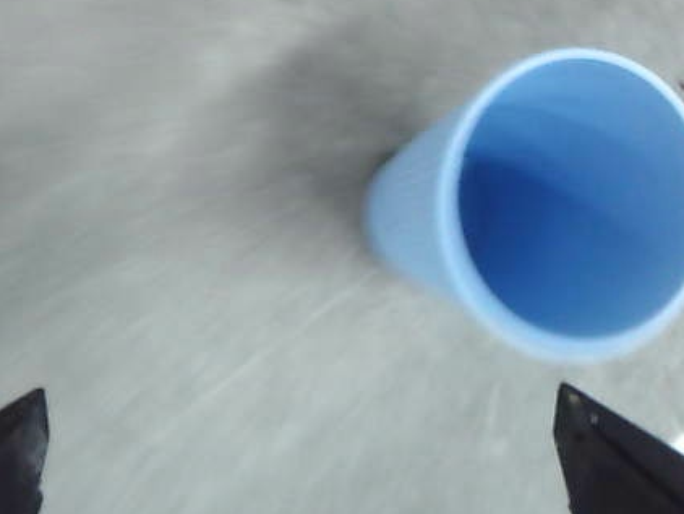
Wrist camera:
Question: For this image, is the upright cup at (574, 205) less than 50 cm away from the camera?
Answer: yes

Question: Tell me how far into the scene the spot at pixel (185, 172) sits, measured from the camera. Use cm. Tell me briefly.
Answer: Somewhere near 28.5 cm.

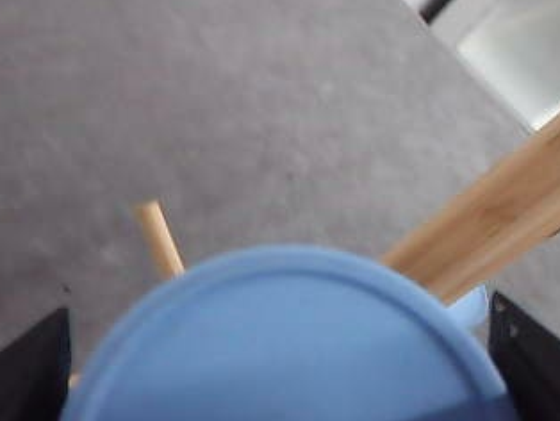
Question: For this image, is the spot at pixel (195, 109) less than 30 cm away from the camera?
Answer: no

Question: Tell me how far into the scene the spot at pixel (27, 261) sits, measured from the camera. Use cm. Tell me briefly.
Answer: Somewhere near 49.5 cm.

